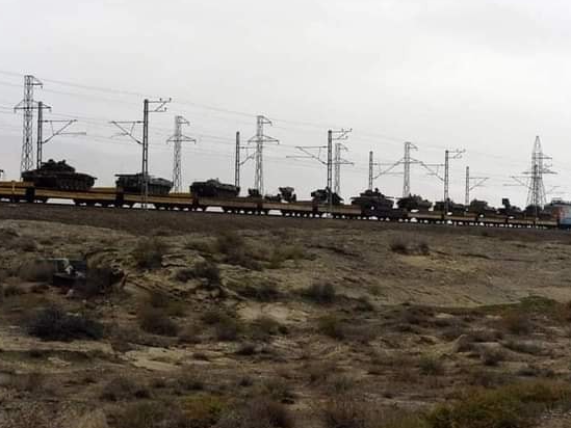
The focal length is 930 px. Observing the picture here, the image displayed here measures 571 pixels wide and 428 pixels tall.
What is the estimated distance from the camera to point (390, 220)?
7551cm

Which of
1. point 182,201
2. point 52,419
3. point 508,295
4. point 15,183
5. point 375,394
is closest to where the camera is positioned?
point 52,419

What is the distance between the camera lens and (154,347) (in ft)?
72.4

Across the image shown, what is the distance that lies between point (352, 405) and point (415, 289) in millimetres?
24384

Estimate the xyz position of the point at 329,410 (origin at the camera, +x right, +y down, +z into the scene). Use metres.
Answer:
(0.62, 2.80, 13.24)

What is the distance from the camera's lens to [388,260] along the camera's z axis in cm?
4236

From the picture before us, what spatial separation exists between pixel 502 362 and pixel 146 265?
1226 cm

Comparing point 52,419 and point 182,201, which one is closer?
point 52,419

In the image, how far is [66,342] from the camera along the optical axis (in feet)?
69.5

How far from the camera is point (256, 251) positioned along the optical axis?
36.0 metres

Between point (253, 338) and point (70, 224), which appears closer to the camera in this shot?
point (253, 338)

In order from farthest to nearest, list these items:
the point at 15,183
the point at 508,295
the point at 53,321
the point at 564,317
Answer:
the point at 15,183 → the point at 508,295 → the point at 564,317 → the point at 53,321

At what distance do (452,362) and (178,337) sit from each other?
22.6ft

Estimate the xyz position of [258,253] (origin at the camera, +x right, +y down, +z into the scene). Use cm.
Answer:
(-104, 154, 3566)

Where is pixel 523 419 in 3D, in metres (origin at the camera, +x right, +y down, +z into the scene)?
(3.65, 3.15, 14.38)

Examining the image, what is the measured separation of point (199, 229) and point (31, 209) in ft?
24.6

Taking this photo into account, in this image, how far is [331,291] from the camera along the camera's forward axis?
104ft

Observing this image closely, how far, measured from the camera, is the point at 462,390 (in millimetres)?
17858

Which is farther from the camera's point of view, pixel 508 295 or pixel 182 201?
pixel 182 201

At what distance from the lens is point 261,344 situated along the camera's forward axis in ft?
78.1

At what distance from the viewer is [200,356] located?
21578mm

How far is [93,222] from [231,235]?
244 inches

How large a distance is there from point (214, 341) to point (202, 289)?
16.2 ft
